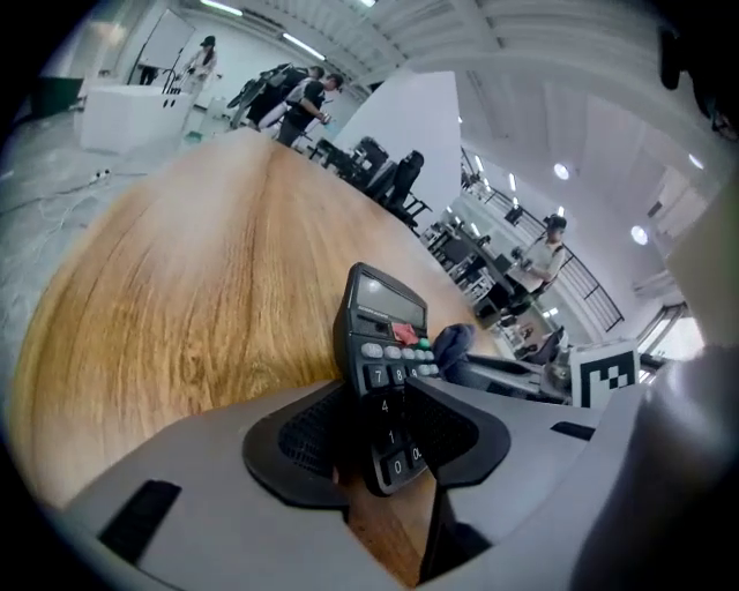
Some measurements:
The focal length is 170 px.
Q1. Let me know the depth of the surface at <382, 185>.
A1. Approximately 2981mm.

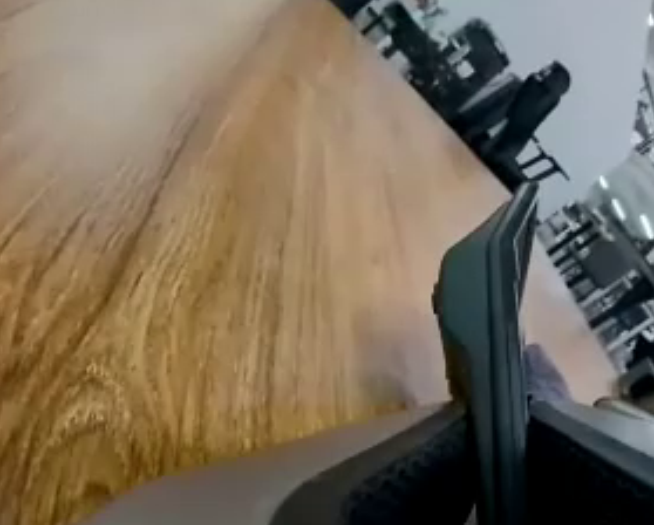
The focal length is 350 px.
Q2. Let me know the depth of the surface at <359, 130>.
A2. Approximately 356mm.

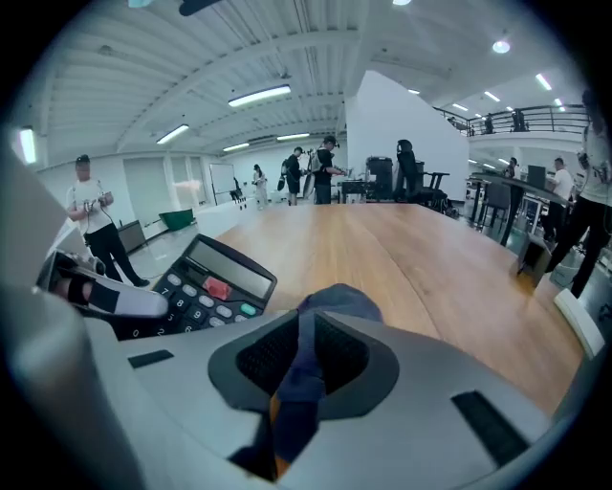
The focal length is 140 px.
Q3. Let me know the depth of the surface at <188, 219>.
A3. Approximately 4210mm.

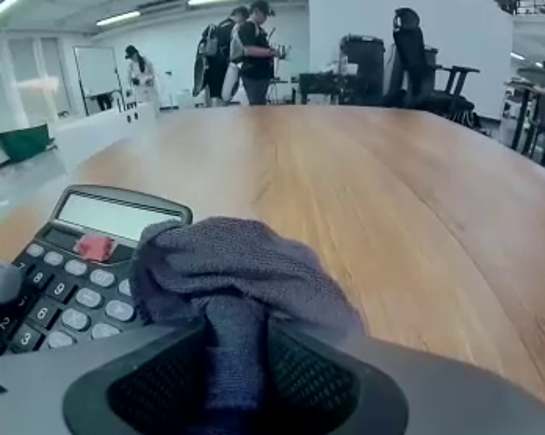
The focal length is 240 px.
Q4. Let me know the depth of the surface at <202, 17>.
A4. Approximately 4204mm.

